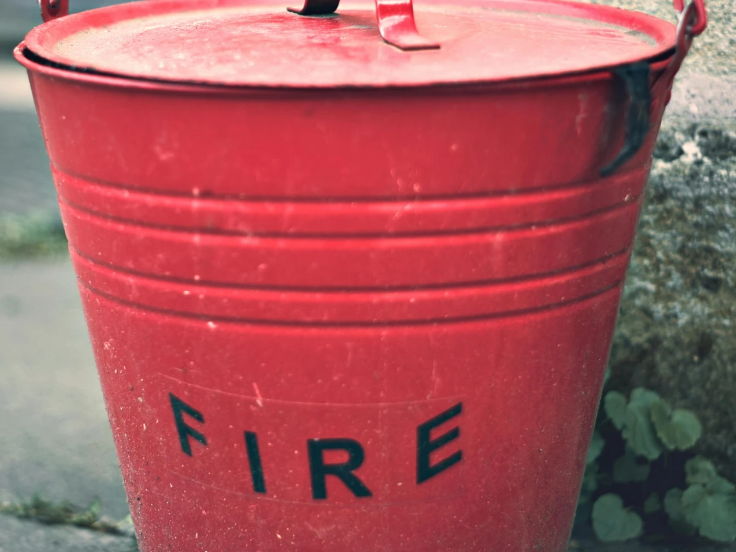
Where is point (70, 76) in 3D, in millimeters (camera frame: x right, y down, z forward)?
(-331, -223, 1513)

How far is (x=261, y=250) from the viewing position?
4.93 ft

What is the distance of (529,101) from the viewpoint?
148cm

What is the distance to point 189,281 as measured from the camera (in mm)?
1544

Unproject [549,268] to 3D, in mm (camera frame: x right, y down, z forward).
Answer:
(203, -9, 1589)

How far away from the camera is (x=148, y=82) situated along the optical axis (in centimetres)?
147

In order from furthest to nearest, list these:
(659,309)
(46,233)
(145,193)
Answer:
(46,233), (659,309), (145,193)

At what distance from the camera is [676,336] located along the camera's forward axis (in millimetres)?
2152

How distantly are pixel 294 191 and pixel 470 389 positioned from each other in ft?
1.04

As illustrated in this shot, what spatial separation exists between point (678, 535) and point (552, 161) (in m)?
0.85

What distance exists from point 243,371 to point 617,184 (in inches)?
18.9

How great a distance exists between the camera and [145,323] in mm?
1604

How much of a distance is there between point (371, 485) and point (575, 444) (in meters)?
0.29

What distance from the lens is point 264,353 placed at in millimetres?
1551

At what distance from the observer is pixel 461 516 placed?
166cm

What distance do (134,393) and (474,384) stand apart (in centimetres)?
41

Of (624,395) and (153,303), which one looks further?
(624,395)

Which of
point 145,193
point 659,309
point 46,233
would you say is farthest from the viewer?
point 46,233

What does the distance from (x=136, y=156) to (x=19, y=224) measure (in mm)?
2203

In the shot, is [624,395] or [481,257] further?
[624,395]

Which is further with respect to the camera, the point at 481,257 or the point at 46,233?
the point at 46,233

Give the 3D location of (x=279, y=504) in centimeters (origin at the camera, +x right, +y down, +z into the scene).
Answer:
(-10, 27, 163)

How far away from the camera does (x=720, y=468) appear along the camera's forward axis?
2170mm
